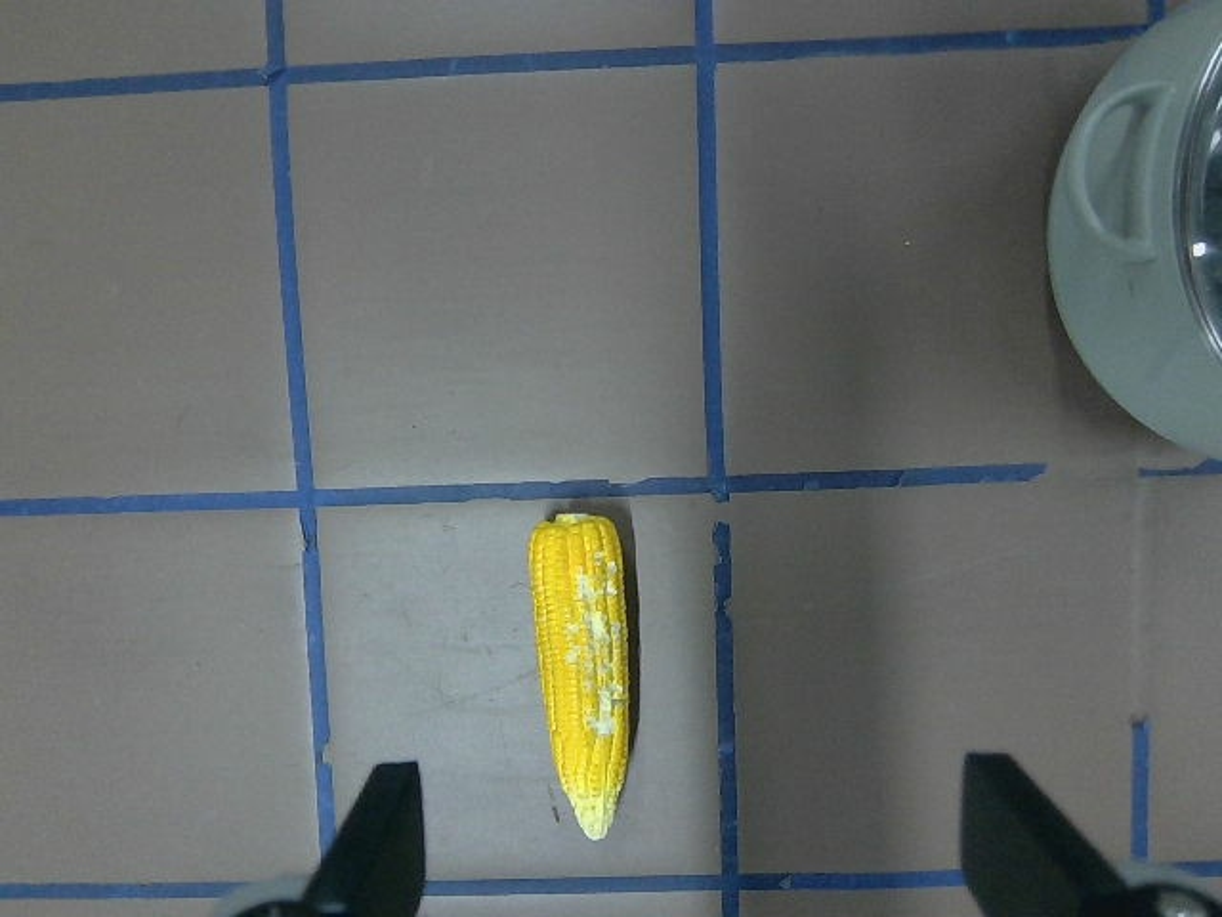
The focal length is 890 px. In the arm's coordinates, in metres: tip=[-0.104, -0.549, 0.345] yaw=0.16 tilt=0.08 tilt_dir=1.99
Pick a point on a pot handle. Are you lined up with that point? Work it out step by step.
Pot handle: pixel (1152, 96)
Going straight down, the gripper lands at: (655, 537)
Gap right in the picture ≈ 0.211 m
Gap up in the picture ≈ 0.199 m
Picture right, in the arm's axes = (cos(yaw), sin(yaw)) = (cos(0.16), sin(0.16)) = (0.987, 0.159)
Picture up, in the arm's axes = (-sin(yaw), cos(yaw)) = (-0.159, 0.987)
Move = gap right × picture right + gap up × picture up = 0.211 × (0.987, 0.159) + 0.199 × (-0.159, 0.987) = (0.177, 0.230) m
Target = tip + move = (-0.104, -0.549) + (0.177, 0.230) = (0.073, -0.319) m
Distance to move = √(0.177² + 0.230²) = 0.290 m
Lined up (within 0.02 m)? 0.290 ≥ 0.02, so no
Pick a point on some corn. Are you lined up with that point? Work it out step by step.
Corn: pixel (575, 549)
Going straight down, the gripper lands at: (655, 537)
Gap right in the picture ≈ -0.044 m
Gap up in the picture ≈ 0.000 m
Picture right, in the arm's axes = (cos(yaw), sin(yaw)) = (cos(0.16), sin(0.16)) = (0.987, 0.159)
Picture up, in the arm's axes = (-sin(yaw), cos(yaw)) = (-0.159, 0.987)
Move = gap right × picture right + gap up × picture up = -0.044 × (0.987, 0.159) + 0.000 × (-0.159, 0.987) = (-0.043, -0.007) m
Target = tip + move = (-0.104, -0.549) + (-0.043, -0.007) = (-0.147, -0.556) m
Distance to move = √((-0.043)² + (-0.007)²) = 0.044 m
Lined up (within 0.02 m)? 0.044 ≥ 0.02, so no
